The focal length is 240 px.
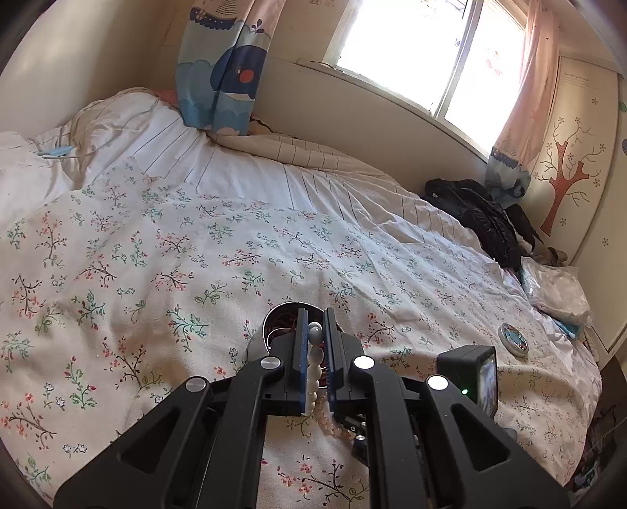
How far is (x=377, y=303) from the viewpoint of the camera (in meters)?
0.332

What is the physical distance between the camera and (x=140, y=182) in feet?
1.361

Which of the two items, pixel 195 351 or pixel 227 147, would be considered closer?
pixel 195 351

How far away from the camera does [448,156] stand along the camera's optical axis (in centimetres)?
107.3

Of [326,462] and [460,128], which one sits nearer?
[326,462]

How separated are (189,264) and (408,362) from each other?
0.304 metres

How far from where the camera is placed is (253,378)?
0.235 feet

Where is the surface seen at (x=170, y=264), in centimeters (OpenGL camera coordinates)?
(-18.4, -1.2, -27.7)

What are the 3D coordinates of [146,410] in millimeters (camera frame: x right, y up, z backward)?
(-133, -125, -130)

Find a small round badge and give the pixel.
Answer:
(512, 340)

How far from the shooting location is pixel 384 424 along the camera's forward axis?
0.050 m

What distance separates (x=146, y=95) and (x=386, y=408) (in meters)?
0.894

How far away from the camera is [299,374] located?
0.075m

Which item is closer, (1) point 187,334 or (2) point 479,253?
(1) point 187,334

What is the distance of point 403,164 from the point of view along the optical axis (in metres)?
1.081

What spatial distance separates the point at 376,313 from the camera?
319 millimetres

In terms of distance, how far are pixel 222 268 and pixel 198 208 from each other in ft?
0.591

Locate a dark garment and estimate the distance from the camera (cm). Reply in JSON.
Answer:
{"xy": [482, 219], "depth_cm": 82.5}

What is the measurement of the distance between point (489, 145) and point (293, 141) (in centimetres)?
125.6
